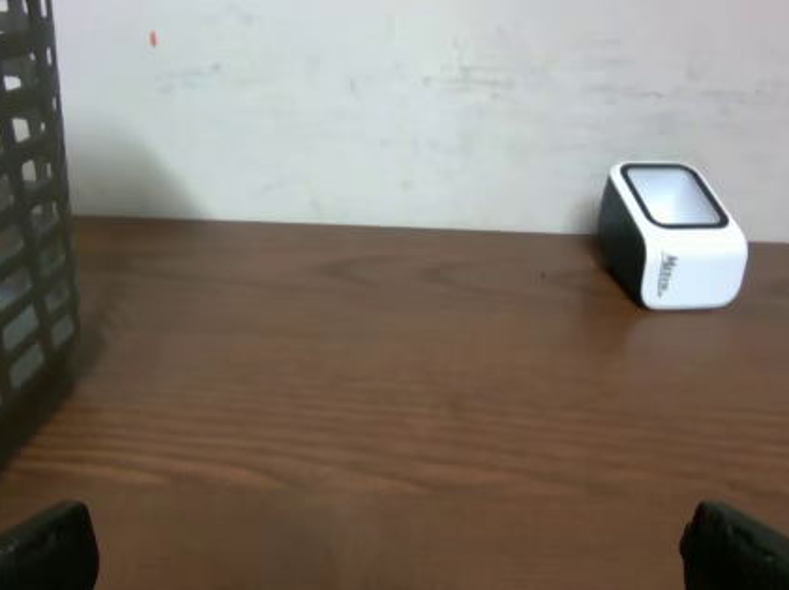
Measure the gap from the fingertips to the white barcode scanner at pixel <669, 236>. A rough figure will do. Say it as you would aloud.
Forty-four centimetres
